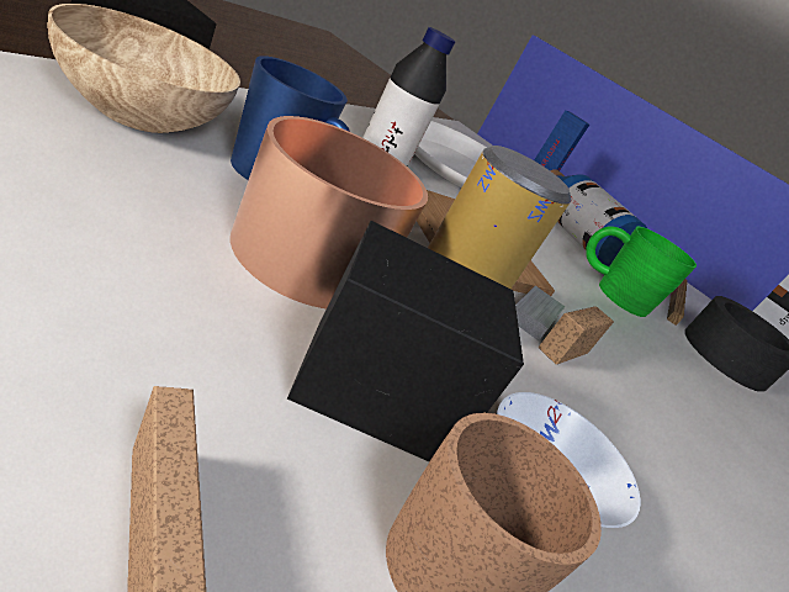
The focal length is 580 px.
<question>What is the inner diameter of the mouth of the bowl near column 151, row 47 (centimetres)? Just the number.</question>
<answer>13.2</answer>
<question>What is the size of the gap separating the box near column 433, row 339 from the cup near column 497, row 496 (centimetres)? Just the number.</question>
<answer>2.2</answer>
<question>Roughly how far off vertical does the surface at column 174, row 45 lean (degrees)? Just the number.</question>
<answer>10</answer>
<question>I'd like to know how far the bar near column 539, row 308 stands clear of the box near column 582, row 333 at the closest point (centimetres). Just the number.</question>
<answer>0.6</answer>
